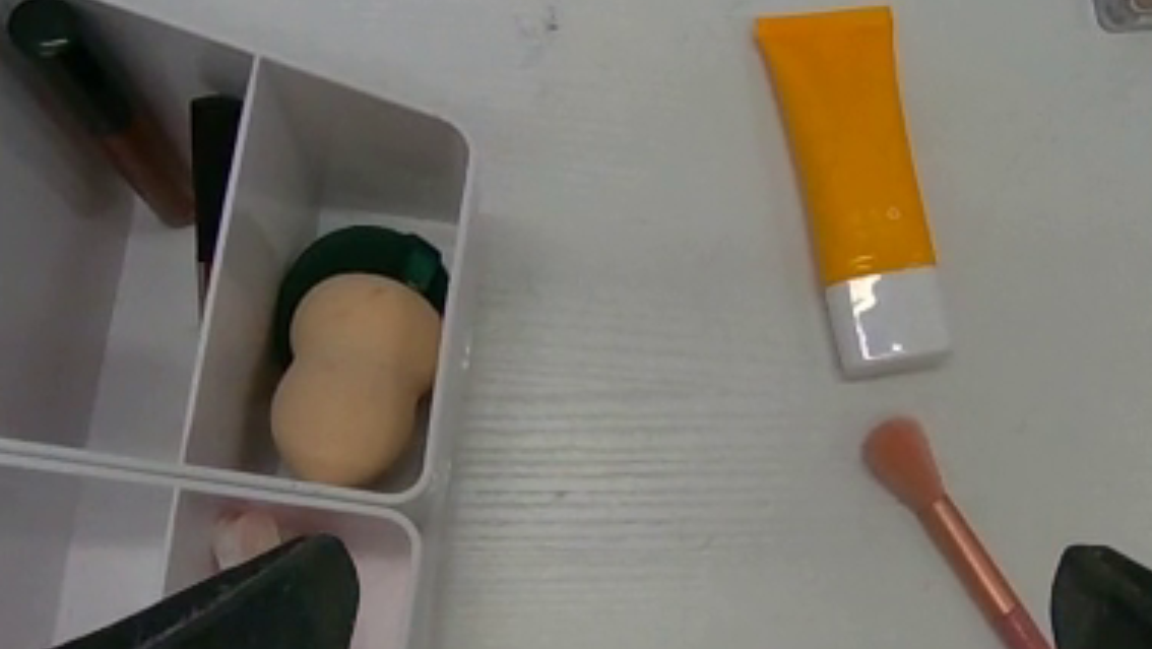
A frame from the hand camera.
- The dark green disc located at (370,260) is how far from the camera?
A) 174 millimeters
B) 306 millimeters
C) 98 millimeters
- B
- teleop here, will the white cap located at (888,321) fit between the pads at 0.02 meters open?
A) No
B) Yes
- A
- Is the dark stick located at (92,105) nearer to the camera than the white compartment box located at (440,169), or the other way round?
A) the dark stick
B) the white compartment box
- A
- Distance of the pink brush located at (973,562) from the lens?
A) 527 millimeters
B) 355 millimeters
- B
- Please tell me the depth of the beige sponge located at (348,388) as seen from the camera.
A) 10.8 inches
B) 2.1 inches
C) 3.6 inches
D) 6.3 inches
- A
